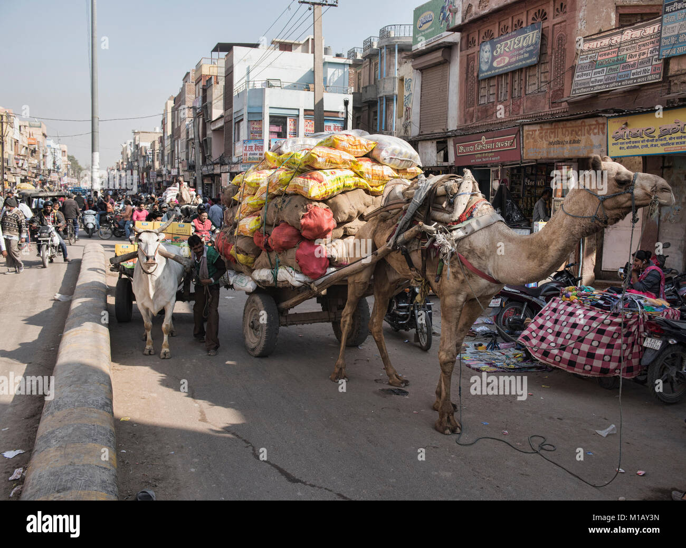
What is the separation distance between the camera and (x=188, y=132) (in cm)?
6097

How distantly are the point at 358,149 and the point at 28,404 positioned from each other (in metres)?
5.17

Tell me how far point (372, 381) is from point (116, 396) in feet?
10.5

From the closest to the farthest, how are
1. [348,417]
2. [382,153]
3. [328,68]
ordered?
[348,417], [382,153], [328,68]

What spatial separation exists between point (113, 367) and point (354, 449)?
407cm

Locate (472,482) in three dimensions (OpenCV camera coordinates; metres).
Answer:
(1.08, 1.76, 4.62)

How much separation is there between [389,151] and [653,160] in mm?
7951

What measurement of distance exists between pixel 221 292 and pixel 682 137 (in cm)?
1073

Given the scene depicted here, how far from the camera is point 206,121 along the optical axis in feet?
165

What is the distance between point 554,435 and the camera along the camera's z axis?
5680 mm

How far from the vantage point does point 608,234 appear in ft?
43.8

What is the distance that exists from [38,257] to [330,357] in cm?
1535

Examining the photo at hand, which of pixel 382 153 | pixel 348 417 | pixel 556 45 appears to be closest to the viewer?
pixel 348 417

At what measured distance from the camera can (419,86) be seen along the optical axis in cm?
2219

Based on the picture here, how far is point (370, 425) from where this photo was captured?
5828 mm

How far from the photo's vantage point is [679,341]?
6.38 meters

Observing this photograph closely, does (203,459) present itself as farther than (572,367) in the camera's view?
No

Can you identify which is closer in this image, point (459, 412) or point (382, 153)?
point (459, 412)

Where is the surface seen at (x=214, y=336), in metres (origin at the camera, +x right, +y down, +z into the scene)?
(-1.97, 0.96, 8.44)

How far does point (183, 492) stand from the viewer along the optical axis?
4.45 metres

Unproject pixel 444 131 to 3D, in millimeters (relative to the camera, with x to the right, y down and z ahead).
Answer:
(3691, -5203, 20109)

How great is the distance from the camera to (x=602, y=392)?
23.3 feet

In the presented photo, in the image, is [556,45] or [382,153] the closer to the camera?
[382,153]
